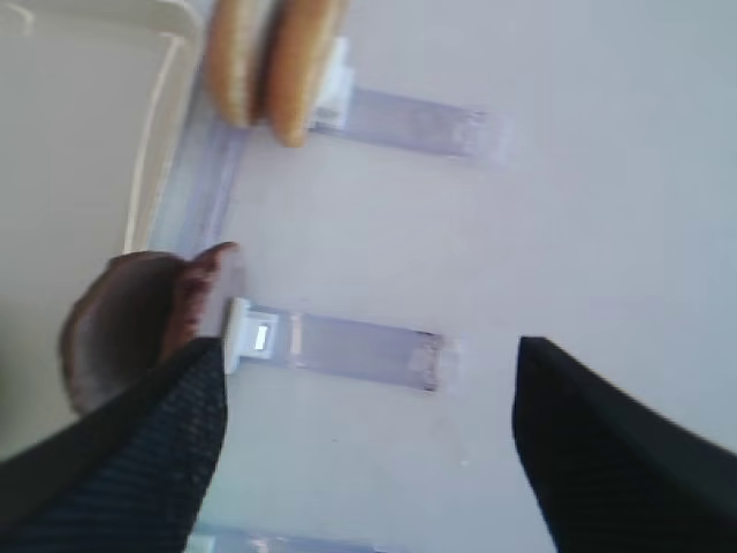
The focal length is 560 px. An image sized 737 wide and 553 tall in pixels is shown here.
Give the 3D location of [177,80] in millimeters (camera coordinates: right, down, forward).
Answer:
(-123, -113, 359)

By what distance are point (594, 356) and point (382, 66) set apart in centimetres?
22.8

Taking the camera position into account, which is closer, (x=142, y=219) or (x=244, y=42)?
(x=244, y=42)

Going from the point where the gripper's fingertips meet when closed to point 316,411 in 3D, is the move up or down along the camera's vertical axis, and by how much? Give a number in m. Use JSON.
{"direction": "down", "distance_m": 0.067}

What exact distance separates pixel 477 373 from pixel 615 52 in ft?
0.76

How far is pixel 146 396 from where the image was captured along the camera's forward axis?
3.60 inches

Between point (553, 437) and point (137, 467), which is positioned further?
point (553, 437)

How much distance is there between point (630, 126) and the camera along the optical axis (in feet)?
1.21

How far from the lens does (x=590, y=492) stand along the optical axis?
0.09 meters

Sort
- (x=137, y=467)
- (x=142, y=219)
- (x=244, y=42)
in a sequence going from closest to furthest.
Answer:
(x=137, y=467) → (x=244, y=42) → (x=142, y=219)

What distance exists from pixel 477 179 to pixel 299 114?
0.13 metres

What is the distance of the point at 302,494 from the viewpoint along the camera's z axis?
331mm

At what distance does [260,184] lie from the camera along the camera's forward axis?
1.163ft

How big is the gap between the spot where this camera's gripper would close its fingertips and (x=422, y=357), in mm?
226

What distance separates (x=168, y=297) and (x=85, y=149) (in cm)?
13.3

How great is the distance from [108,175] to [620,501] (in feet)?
1.14

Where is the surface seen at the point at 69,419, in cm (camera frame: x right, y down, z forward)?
(-17.6, 9.4, 32.9)

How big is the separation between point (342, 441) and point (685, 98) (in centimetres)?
31.2

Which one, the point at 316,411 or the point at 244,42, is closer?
the point at 244,42

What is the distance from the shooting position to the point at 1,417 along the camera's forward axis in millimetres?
328

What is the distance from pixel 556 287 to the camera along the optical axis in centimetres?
35.2

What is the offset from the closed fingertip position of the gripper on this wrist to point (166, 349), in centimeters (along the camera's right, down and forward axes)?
(-9.0, 1.5, 12.6)

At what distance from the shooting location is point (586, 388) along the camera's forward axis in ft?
0.31

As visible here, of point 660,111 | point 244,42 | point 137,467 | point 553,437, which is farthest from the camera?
point 660,111

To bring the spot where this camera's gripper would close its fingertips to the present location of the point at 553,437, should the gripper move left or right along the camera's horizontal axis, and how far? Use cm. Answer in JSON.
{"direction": "right", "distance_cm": 3.3}

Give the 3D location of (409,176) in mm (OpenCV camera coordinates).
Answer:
(24, -52, 359)

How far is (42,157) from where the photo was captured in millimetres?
350
